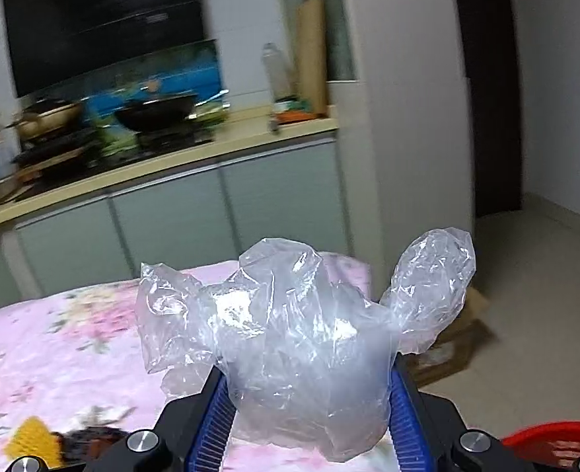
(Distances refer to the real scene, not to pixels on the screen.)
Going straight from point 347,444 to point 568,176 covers 2.4 m.
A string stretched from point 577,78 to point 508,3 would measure 0.6 m.
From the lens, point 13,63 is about 1.3 m away.
